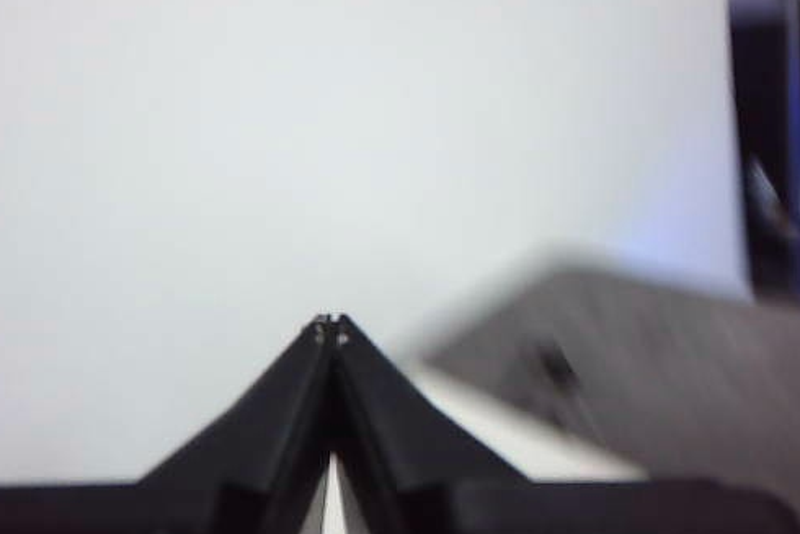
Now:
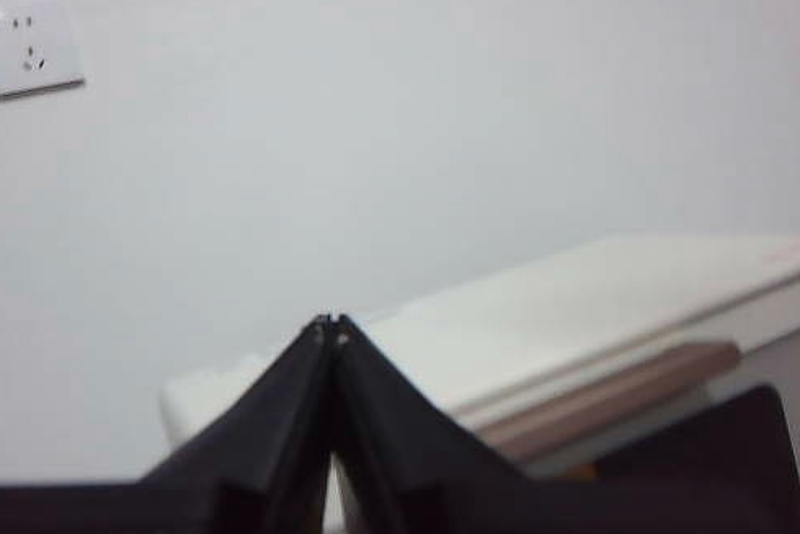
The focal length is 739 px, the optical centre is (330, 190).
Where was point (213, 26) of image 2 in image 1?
out of view
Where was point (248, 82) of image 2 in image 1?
[21, 157]
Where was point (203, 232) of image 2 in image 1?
out of view
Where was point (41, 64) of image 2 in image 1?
out of view
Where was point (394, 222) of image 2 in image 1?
[187, 283]
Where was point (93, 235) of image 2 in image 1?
out of view
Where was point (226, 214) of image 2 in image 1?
[2, 308]
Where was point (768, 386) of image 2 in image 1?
out of view
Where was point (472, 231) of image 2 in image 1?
[263, 277]
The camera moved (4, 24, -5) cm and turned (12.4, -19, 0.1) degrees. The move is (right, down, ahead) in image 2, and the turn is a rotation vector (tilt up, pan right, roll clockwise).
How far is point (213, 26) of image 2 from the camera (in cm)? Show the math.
Match in image 1: out of view, so can't triangulate
Estimated depth ≈ 77.7 cm
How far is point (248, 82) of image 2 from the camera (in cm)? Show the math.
Match in image 1: (21, 157)
Lens distortion: small
Without the rotation = (21, 157) rotated by (-12.4, 19, -0.1) degrees = (281, 316)
Disparity in y = 316 − 82 = 234 px
Pixels from centre = 316 − 190 = 126 px
Depth = (focal length × move down − pixels from centre × move ahead) ÷ disparity = (739 × 24 − 126 × (-5)) ÷ 234 = (17736 − (-630)) ÷ 234 = 18366 ÷ 234 = 78.5 cm
